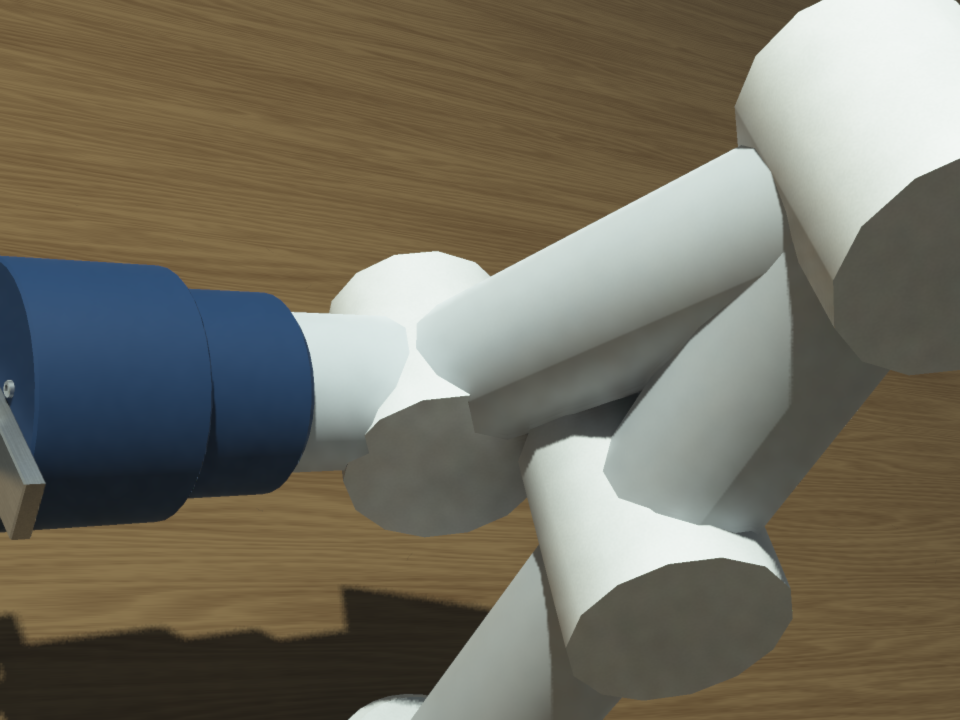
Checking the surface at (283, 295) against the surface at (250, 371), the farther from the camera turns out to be the surface at (283, 295).
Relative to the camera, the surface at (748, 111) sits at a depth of 372 millimetres.
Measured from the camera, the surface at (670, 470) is 397 millimetres away.
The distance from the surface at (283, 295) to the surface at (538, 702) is 386 millimetres.
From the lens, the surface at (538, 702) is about 457 millimetres away.
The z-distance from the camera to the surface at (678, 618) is 410 millimetres.
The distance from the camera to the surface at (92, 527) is 596 millimetres.
